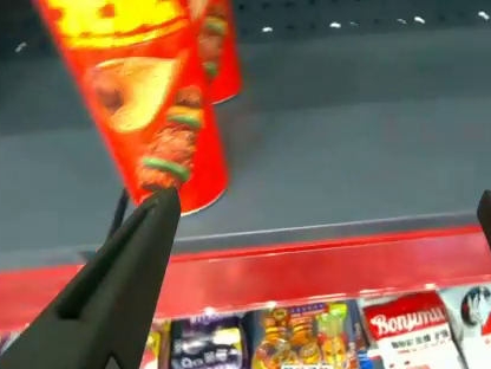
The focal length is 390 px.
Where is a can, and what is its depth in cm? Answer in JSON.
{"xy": [123, 39], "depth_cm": 16.9}
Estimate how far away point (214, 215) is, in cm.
24.2
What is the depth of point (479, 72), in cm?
36.7
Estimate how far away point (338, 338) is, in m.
0.58
